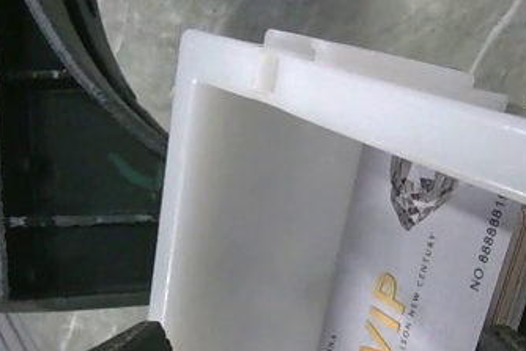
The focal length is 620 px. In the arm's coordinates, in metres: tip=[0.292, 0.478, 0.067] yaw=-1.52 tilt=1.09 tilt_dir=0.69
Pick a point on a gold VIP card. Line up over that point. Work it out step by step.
Gold VIP card: at (425, 241)
Where the gripper would land: (393, 319)
Gap right in the picture ≈ 0.011 m
Gap up in the picture ≈ 0.021 m
Picture right, in the arm's axes = (cos(yaw), sin(yaw)) = (cos(-1.52), sin(-1.52)) = (0.051, -0.999)
Picture up, in the arm's axes = (-sin(yaw), cos(yaw)) = (0.999, 0.051)
Move = gap right · picture right + gap up · picture up = 0.011 · (0.051, -0.999) + 0.021 · (0.999, 0.051) = (0.022, -0.010) m
Target = tip + move = (0.292, 0.478) + (0.022, -0.010) = (0.314, 0.468) m
Length of the move = √(0.022² + (-0.010)²) = 0.024 m
Lined up before the move (within 0.02 m)? 0.024 ≥ 0.02, so no
